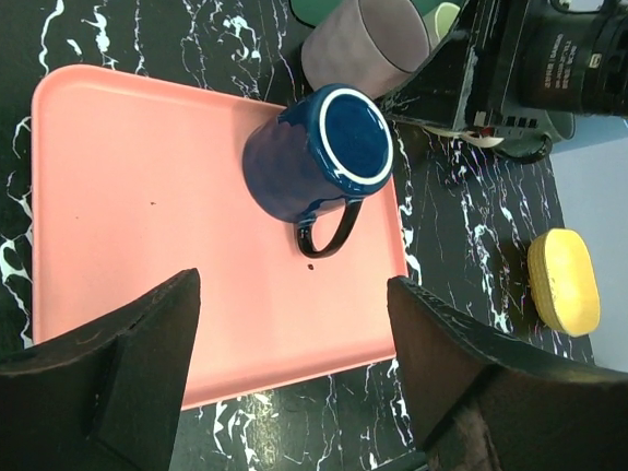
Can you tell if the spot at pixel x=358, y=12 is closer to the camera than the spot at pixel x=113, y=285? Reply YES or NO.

NO

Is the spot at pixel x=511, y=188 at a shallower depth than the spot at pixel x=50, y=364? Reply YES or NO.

NO

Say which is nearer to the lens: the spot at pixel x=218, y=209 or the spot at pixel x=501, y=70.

The spot at pixel x=501, y=70 is in front.

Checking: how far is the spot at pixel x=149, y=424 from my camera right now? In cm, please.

The depth is 9.7 cm.

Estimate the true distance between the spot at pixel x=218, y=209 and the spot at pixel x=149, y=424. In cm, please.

Close to 22.7 cm.

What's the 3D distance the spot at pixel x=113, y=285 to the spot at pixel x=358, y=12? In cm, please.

Just about 26.8 cm.

